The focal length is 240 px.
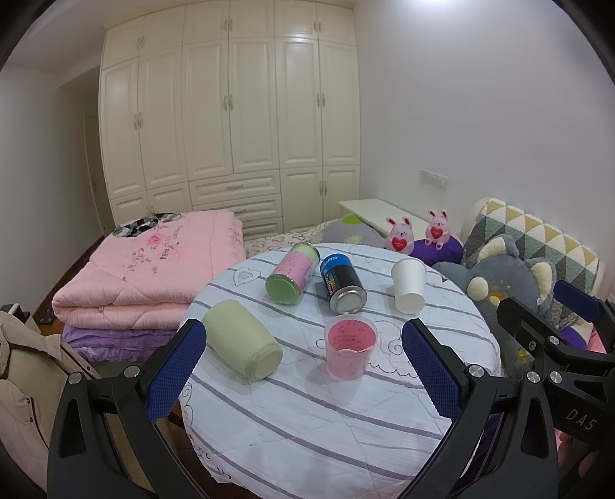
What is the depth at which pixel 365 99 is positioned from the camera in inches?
70.41

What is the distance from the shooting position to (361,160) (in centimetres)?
212.9

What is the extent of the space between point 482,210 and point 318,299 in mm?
953

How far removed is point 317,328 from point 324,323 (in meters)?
0.015

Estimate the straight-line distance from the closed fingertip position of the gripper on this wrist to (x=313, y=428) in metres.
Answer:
0.183

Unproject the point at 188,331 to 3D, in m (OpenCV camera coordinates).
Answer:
(-0.050, 0.034, 0.091)

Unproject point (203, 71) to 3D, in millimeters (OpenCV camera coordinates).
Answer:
(-808, -1483, 1384)

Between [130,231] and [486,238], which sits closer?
[486,238]

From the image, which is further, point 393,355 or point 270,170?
point 270,170

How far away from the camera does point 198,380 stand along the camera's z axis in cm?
26.8

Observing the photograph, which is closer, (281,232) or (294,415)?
(294,415)

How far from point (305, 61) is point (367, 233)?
63.72 inches

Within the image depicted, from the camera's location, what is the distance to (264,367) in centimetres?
27.3

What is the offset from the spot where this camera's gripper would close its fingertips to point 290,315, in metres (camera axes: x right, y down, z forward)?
(-0.020, 0.073, 0.268)

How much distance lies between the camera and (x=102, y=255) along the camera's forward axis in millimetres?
942

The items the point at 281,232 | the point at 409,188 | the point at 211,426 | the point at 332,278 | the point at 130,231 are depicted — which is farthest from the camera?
the point at 281,232

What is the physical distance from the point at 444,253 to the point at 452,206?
1.747 feet

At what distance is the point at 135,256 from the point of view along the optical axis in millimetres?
934

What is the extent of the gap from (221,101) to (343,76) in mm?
1119

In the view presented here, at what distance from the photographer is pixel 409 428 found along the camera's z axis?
0.196 m

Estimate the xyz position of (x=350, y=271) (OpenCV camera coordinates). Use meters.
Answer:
(0.084, 0.033, 0.406)

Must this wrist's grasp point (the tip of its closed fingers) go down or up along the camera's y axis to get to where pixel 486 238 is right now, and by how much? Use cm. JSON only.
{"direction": "up", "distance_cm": 9.9}

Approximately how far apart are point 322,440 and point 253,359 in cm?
12.6

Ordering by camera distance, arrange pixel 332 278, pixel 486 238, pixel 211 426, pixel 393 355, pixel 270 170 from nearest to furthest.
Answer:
pixel 211 426 < pixel 393 355 < pixel 332 278 < pixel 486 238 < pixel 270 170

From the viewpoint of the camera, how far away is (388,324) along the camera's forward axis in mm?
363

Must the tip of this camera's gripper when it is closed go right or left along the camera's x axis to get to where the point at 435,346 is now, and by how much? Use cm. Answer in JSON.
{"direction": "right", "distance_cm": 5.4}

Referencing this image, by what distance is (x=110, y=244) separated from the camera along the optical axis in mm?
1050
